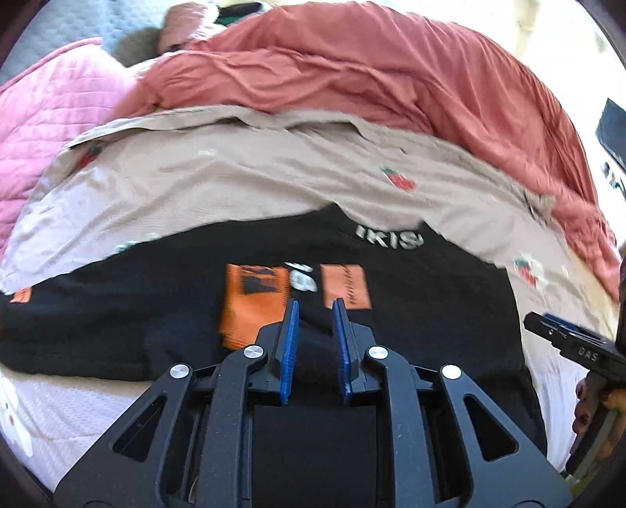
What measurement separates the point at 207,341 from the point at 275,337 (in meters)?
0.101

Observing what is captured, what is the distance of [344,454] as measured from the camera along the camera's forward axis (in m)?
0.120

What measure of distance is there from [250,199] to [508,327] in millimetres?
363

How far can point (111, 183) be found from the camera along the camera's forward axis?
0.258m

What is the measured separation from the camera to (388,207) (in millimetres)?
321

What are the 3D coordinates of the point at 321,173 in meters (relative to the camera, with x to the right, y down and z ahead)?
(0.013, -0.110, 0.336)

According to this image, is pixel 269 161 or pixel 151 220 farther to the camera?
pixel 269 161

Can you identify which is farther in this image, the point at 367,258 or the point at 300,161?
the point at 300,161

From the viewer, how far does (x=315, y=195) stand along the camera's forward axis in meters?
0.299

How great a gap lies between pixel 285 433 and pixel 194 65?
649 millimetres

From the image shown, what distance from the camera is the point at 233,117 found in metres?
0.382

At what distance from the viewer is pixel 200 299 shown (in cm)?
18.5

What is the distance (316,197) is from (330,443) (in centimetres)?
26.4

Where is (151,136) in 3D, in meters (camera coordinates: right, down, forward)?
(-0.283, -0.199, 0.320)

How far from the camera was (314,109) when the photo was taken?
418 millimetres

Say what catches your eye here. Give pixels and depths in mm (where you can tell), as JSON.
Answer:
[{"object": "rumpled salmon-red duvet", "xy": [351, 70], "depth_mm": 406}, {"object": "pink quilt", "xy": [42, 117]}]

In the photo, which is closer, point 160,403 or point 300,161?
point 160,403

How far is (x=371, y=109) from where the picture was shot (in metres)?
0.478
